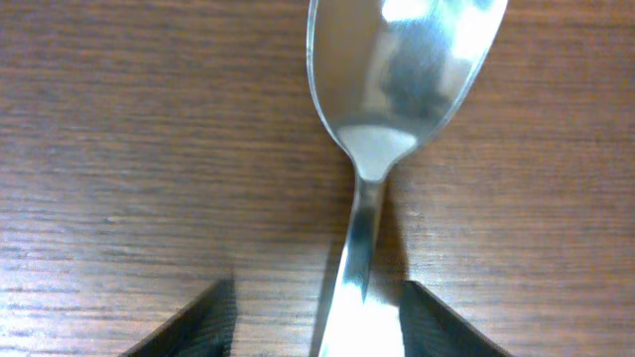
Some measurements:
Q: Estimate depth: the point at <253, 32>. I need it in centimetres. Answer in a sentence.
A: The camera is 8.3 cm from the point at <253, 32>.
Q: How far back from the lens is the desk at <118, 149>, in centimetres? Tell me briefly.
A: About 8.8 cm from the camera.
Q: What's the camera depth reading for the point at <276, 337>, in centimetres? Answer in a sentence.
A: I'd say 10.1 cm.
Q: The point at <48, 328> and the spoon at <398, 80>: which of them is farther from the lens? Answer in a sentence.
A: That would be the point at <48, 328>.
Q: Tell me how far into the scene the point at <114, 191> sits, measured from the camera. I need it in centimetres. Tell me briefly.
A: Maybe 9.1 cm.
Q: In this picture, how far from the camera is the point at <606, 156>, in centimetres? Tell me briefly.
A: Around 9.1 cm.
Q: Camera distance of the point at <562, 27>, in centimetres? Tell me briefly.
A: Roughly 8.4 cm.
